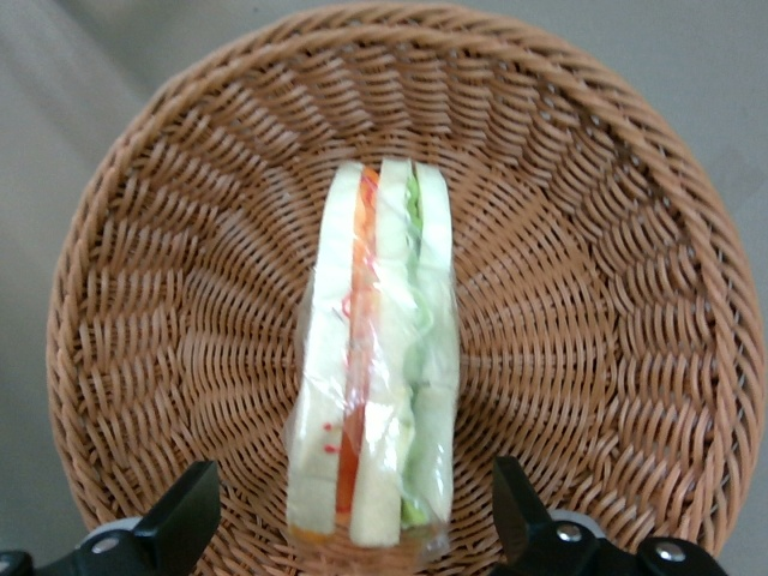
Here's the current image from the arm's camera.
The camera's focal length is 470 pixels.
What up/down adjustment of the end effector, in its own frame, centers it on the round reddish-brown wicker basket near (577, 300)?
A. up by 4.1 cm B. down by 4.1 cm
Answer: A. up by 4.1 cm
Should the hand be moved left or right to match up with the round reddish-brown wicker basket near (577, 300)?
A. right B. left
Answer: A. right
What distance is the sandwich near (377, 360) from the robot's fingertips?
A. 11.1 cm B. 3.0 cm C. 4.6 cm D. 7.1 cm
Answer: C. 4.6 cm
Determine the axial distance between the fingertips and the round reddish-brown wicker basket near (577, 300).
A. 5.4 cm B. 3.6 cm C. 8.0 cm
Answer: A. 5.4 cm
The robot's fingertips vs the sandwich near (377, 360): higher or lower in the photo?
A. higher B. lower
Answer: B. lower
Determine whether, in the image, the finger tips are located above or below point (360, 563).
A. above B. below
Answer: A. above
